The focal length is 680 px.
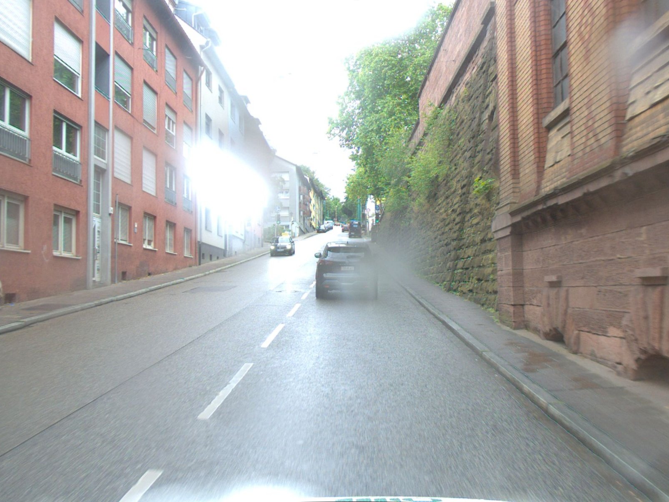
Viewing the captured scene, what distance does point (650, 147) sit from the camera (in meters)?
7.01

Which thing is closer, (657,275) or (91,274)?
(657,275)

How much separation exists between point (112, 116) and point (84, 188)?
3.78 m

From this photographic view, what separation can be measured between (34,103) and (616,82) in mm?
16591

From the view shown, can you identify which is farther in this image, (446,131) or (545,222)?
(446,131)

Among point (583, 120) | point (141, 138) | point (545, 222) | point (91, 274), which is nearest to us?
point (583, 120)

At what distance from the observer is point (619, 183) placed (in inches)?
283

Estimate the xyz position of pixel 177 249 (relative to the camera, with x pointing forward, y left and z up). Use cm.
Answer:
(3484, 804, 7)

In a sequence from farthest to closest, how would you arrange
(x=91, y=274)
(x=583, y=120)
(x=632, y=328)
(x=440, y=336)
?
(x=91, y=274), (x=440, y=336), (x=583, y=120), (x=632, y=328)

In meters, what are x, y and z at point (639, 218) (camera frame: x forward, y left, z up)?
(7.19, -3.30, 0.34)

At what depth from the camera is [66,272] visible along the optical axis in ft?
69.6

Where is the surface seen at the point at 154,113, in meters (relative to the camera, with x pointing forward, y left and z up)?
(31.32, 8.29, 6.01)

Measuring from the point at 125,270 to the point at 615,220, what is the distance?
22137 millimetres

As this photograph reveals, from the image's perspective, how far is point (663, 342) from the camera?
667 cm

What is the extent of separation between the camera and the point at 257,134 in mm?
62010

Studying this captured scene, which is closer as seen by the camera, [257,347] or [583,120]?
[583,120]

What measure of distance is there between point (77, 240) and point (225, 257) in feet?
84.0

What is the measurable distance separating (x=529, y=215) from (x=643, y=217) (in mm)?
3488

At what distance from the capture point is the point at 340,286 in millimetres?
18745

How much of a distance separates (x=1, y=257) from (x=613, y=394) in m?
15.6

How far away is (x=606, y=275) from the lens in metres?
8.26

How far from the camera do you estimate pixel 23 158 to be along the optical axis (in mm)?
18921

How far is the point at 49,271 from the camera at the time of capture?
20.0 meters
